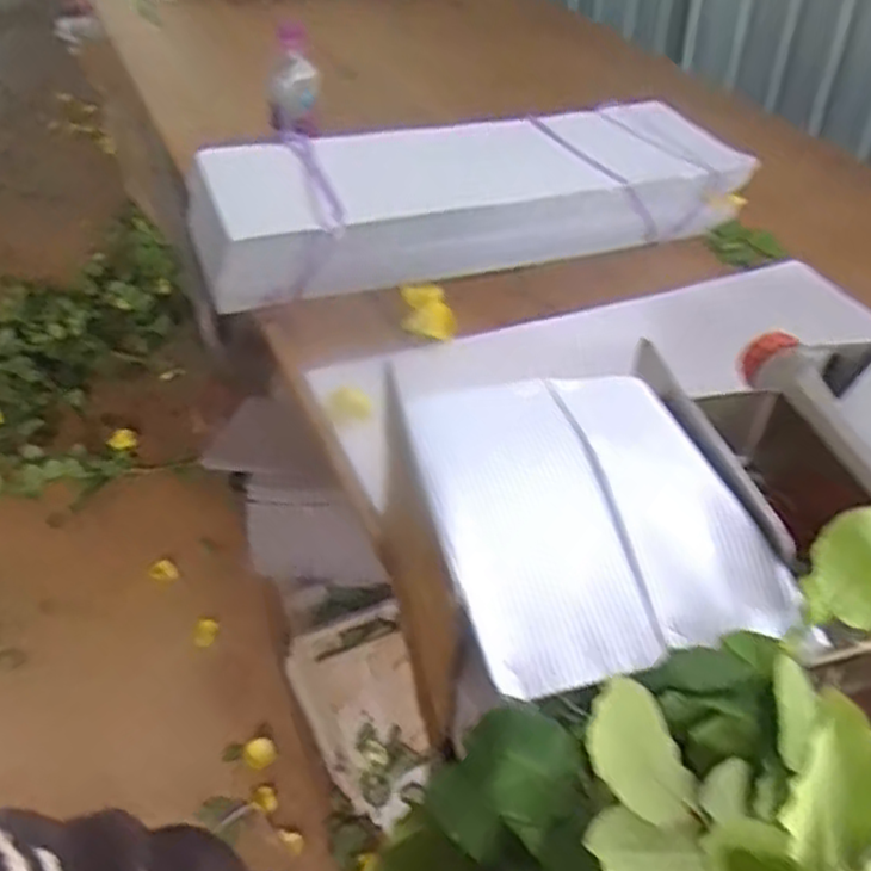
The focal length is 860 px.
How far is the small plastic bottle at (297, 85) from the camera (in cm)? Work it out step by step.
Edge pixels: (300, 25), (280, 133)
True span ≈ 12.0 cm
Apparent span = √((300 − 280)² + (133 − 25)²) = 110 px
Depth = focal length × true span / apparent span = 860 × 12.0 / 110 = 93.8 cm
